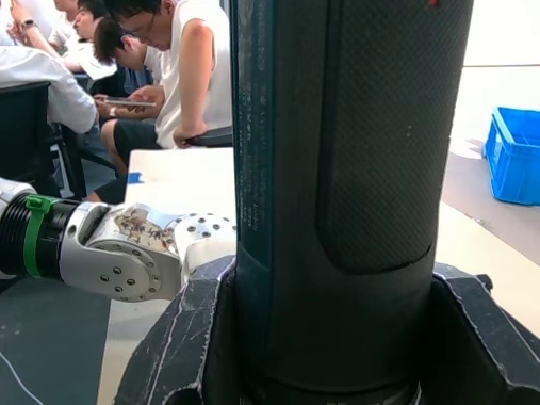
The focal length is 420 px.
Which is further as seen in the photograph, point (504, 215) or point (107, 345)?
point (504, 215)

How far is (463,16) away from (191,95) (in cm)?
110.7

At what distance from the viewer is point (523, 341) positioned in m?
0.059

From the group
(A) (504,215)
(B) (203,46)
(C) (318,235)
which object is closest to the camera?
(C) (318,235)

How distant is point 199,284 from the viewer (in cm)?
7.5

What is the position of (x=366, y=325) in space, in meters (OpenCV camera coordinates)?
(0.016, 0.020, 0.066)

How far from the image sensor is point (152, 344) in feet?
0.208

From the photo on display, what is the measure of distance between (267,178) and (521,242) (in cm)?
45.7

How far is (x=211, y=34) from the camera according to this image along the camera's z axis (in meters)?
1.095

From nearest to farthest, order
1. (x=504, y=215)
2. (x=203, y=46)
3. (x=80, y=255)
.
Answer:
(x=80, y=255)
(x=504, y=215)
(x=203, y=46)

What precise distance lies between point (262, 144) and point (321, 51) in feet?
0.049

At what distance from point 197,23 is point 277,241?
1.124 meters

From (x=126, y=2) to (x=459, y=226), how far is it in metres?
1.144

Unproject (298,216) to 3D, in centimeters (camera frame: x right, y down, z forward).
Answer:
(0.4, 0.2, 6.0)

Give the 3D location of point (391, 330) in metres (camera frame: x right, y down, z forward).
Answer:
(0.020, 0.022, 0.068)

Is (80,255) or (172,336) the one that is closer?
(172,336)

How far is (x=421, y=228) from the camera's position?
0.064 meters

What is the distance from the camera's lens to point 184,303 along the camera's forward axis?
0.070m

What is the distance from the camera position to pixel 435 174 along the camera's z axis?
62 mm

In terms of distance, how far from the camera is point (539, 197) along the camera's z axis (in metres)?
0.510

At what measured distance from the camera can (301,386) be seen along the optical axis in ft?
0.233

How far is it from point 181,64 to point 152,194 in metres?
0.679

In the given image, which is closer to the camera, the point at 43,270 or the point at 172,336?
the point at 172,336
